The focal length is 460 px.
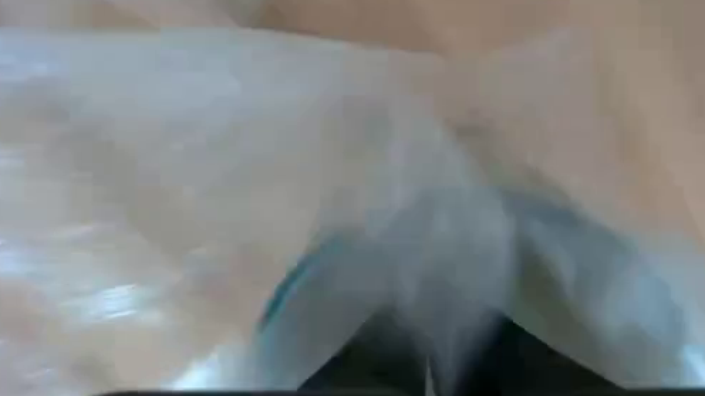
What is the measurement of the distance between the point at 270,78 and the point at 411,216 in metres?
0.077

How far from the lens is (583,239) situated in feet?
0.606

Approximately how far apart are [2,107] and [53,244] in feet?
0.197

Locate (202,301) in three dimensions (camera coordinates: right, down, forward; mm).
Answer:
(-68, 47, 213)

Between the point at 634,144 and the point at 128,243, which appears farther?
the point at 128,243

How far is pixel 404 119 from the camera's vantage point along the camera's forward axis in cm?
17.7

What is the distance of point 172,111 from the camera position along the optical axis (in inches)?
7.30

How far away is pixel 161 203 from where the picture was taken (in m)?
0.199

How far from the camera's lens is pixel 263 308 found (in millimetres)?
211

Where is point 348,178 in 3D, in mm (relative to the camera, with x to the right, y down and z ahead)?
(-1, -8, 187)

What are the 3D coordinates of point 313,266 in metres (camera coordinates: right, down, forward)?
(-0.017, 0.030, 0.202)

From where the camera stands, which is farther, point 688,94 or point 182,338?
point 182,338

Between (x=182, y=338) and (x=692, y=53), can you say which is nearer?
(x=692, y=53)

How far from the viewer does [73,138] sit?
194 mm

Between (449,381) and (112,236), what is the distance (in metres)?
0.176

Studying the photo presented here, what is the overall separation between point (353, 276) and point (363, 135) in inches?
2.44

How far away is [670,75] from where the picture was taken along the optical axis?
0.530ft

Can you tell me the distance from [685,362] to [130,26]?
10.83 inches

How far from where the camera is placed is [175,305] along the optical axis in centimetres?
21.5

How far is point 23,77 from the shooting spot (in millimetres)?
188

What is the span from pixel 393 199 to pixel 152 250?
0.108 metres
